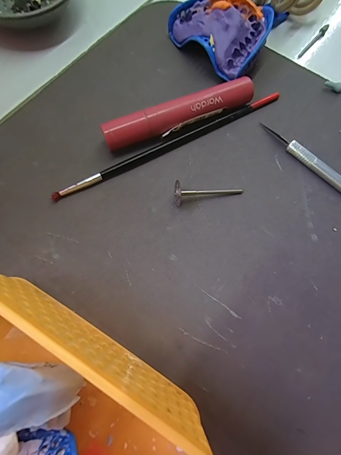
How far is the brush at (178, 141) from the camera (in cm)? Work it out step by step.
Edges: (50, 199), (277, 92)
Physical size across the line of sight ≈ 16.9 cm
Size in the image = √((277 − 50)² + (199 − 92)²) = 251 px
Focal length ≈ 250 px
Depth = focal length × physical size / size in the image = 250 × 16.9 / 251 = 16.8 cm
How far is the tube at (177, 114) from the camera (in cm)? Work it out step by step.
Edges: (104, 139), (253, 86)
Physical size across the line of sight ≈ 10.6 cm
Size in the image = √((253 − 104)² + (139 − 86)²) = 158 px
Depth = focal length × physical size / size in the image = 250 × 10.6 / 158 = 16.8 cm
